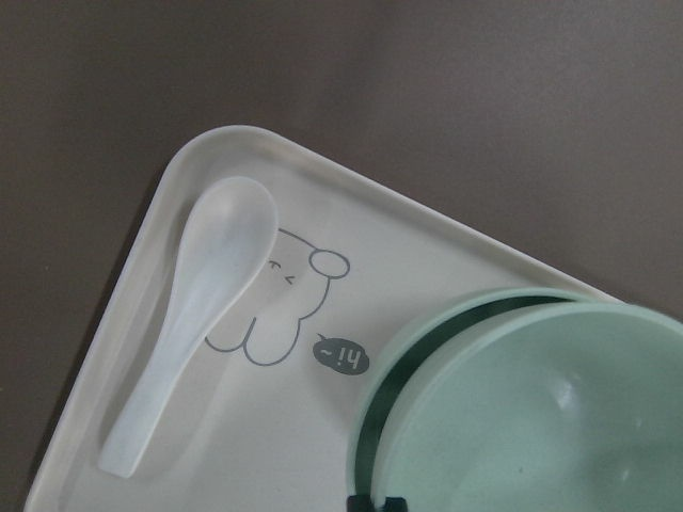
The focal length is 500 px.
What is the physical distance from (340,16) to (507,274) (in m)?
0.140

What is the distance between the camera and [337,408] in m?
0.238

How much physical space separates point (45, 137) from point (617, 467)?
10.52 inches

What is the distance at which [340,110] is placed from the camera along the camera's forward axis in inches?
8.67

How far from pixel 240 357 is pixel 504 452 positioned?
120 mm

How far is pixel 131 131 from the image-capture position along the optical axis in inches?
8.26

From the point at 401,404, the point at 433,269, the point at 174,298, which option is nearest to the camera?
the point at 401,404

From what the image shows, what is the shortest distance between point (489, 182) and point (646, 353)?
97 mm

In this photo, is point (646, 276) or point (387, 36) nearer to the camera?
point (387, 36)

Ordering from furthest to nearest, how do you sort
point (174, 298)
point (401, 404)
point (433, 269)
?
point (433, 269) > point (174, 298) > point (401, 404)

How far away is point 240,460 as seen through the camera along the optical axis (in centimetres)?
23.5

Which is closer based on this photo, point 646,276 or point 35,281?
point 35,281

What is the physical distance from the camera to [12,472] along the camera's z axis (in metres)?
0.223

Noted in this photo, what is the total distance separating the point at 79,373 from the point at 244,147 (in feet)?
0.395

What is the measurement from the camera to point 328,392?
0.776ft

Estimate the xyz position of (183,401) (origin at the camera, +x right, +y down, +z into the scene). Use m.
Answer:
(-0.073, 0.065, 0.227)

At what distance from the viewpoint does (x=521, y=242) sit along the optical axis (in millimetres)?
240

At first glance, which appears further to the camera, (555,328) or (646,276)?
(646,276)

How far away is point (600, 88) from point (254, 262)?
0.181 m

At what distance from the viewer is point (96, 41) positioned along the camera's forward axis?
20.3 cm

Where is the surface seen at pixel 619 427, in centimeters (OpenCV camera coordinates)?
(10.9, 6.6, 19.4)

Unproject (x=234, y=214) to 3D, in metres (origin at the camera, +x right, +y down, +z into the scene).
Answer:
(-0.044, -0.018, 0.202)

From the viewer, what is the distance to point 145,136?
21.1 cm
